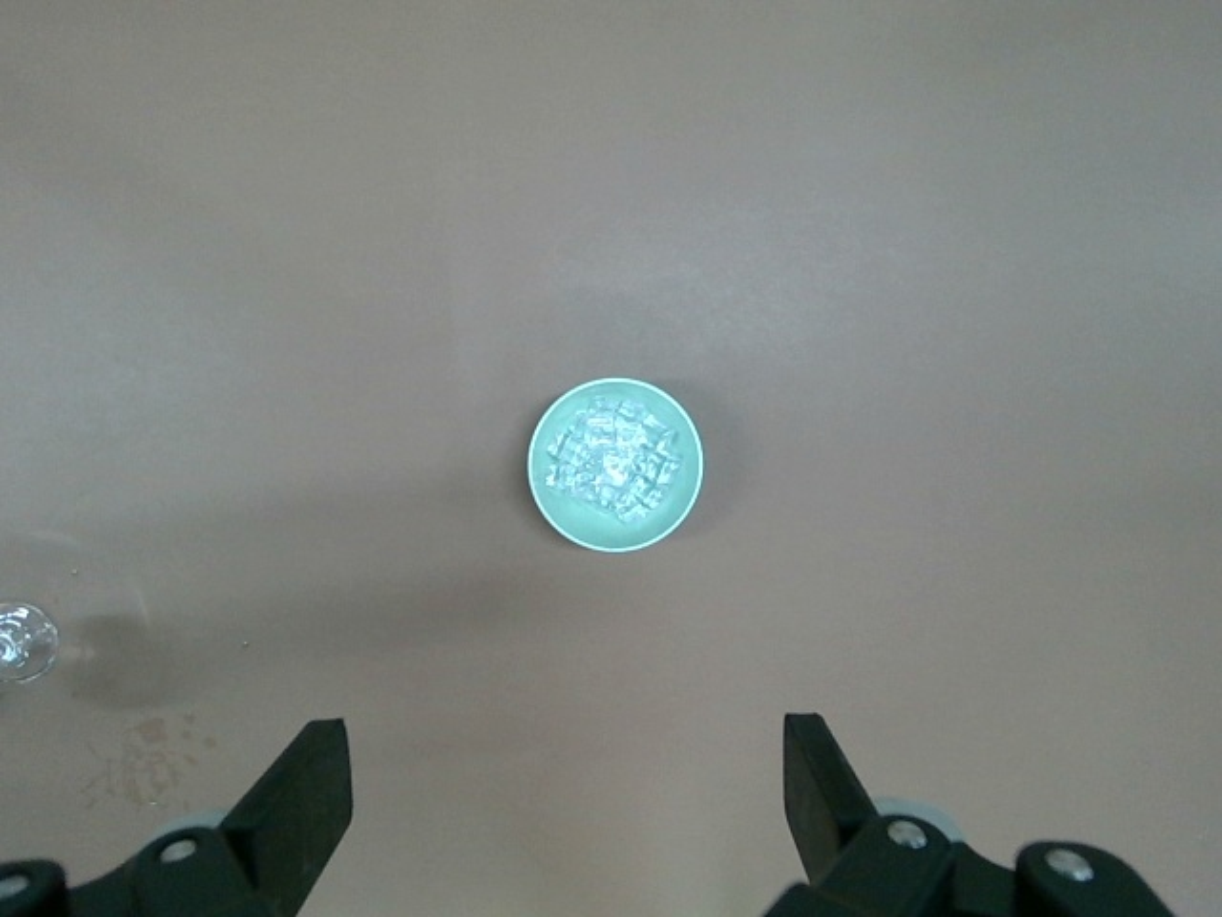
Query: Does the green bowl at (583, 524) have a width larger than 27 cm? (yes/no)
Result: No.
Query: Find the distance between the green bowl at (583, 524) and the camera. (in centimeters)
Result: 59.4
